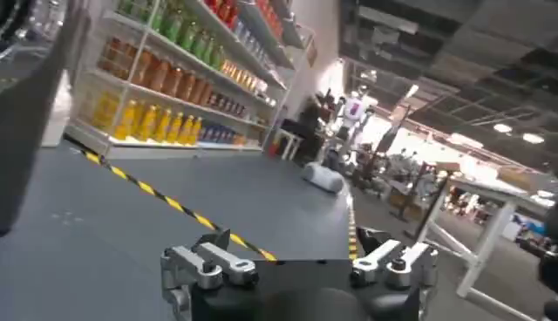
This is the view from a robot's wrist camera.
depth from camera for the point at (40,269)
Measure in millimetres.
707 mm
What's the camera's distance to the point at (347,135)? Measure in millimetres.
4033 mm
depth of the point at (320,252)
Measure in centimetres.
168.3 cm
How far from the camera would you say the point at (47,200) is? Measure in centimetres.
101.1 cm
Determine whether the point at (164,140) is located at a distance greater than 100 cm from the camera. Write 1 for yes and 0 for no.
1
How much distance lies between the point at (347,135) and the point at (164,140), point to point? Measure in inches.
104.5 in
